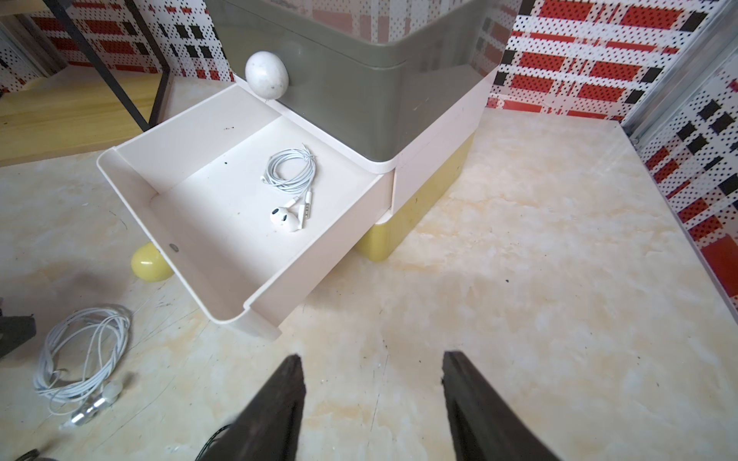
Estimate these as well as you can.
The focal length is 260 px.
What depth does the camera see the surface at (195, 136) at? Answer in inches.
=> 10.3 inches or so.
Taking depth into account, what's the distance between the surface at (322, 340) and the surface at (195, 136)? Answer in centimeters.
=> It comes to 23.3 centimeters.
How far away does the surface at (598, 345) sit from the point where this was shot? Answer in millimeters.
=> 266 millimeters or so.
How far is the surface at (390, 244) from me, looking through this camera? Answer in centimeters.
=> 29.7 centimeters.
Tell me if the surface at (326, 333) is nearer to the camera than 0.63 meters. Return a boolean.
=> True
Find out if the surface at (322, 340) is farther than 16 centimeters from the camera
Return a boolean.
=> True
